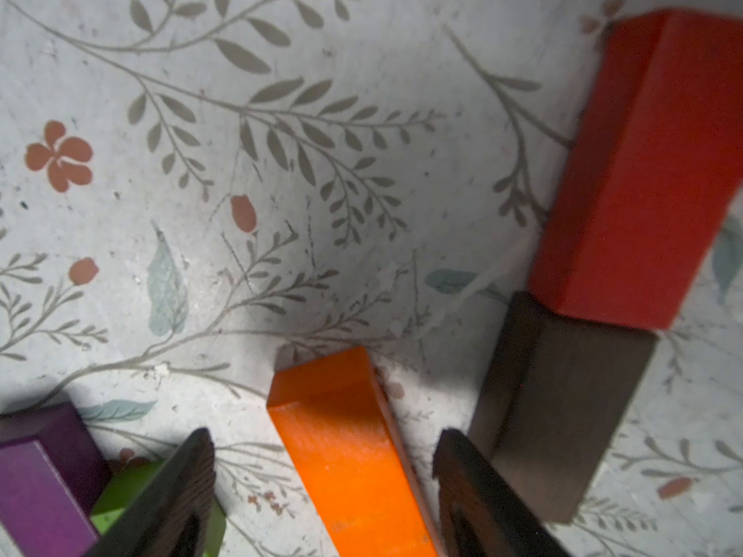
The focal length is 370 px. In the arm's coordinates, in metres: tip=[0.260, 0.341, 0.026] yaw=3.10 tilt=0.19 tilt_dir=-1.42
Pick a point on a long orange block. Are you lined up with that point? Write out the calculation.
Long orange block: at (349, 462)
Where the gripper would land: (333, 438)
Gap right in the image ≈ 0.004 m
Gap up in the image ≈ -0.008 m
Image right, in the arm's axes = (cos(yaw), sin(yaw)) = (cos(3.10), sin(3.10)) = (-0.999, 0.042)
Image up, in the arm's axes = (-sin(yaw), cos(yaw)) = (-0.042, -0.999)
Move = gap right × image right + gap up × image up = 0.004 × (-0.999, 0.042) + (-0.008) × (-0.042, -0.999) = (-0.004, 0.008) m
New position = tip + move = (0.260, 0.341) + (-0.004, 0.008) = (0.256, 0.349) m
Length of the move = √((-0.004)² + 0.008²) = 0.009 m
Lined up (within 0.02 m)? 0.009 < 0.02, so yes
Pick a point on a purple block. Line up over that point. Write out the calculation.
Purple block: at (32, 479)
Where the gripper would land: (333, 438)
Gap right in the image ≈ -0.088 m
Gap up in the image ≈ -0.018 m
Image right, in the arm's axes = (cos(yaw), sin(yaw)) = (cos(3.10), sin(3.10)) = (-0.999, 0.042)
Image up, in the arm's axes = (-sin(yaw), cos(yaw)) = (-0.042, -0.999)
Move = gap right × image right + gap up × image up = -0.088 × (-0.999, 0.042) + (-0.018) × (-0.042, -0.999) = (0.089, 0.014) m
New position = tip + move = (0.260, 0.341) + (0.089, 0.014) = (0.349, 0.355) m
Length of the move = √(0.089² + 0.014²) = 0.090 m
Already lined up (within 0.02 m)? 0.090 ≥ 0.02, so no
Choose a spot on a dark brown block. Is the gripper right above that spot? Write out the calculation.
Dark brown block: at (558, 406)
Where the gripper would land: (333, 438)
Gap right in the image ≈ 0.057 m
Gap up in the image ≈ 0.012 m
Image right, in the arm's axes = (cos(yaw), sin(yaw)) = (cos(3.10), sin(3.10)) = (-0.999, 0.042)
Image up, in the arm's axes = (-sin(yaw), cos(yaw)) = (-0.042, -0.999)
Move = gap right × image right + gap up × image up = 0.057 × (-0.999, 0.042) + 0.012 × (-0.042, -0.999) = (-0.057, -0.010) m
New position = tip + move = (0.260, 0.341) + (-0.057, -0.010) = (0.203, 0.331) m
Length of the move = √((-0.057)² + (-0.010)²) = 0.058 m
Lined up (within 0.02 m)? 0.058 ≥ 0.02, so no
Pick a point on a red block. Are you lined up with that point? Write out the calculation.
Red block: at (658, 170)
Where the gripper would land: (333, 438)
Gap right in the image ≈ 0.066 m
Gap up in the image ≈ 0.068 m
Image right, in the arm's axes = (cos(yaw), sin(yaw)) = (cos(3.10), sin(3.10)) = (-0.999, 0.042)
Image up, in the arm's axes = (-sin(yaw), cos(yaw)) = (-0.042, -0.999)
Move = gap right × image right + gap up × image up = 0.066 × (-0.999, 0.042) + 0.068 × (-0.042, -0.999) = (-0.069, -0.065) m
New position = tip + move = (0.260, 0.341) + (-0.069, -0.065) = (0.191, 0.276) m
Length of the move = √((-0.069)² + (-0.065)²) = 0.095 m
Lined up (within 0.02 m)? 0.095 ≥ 0.02, so no
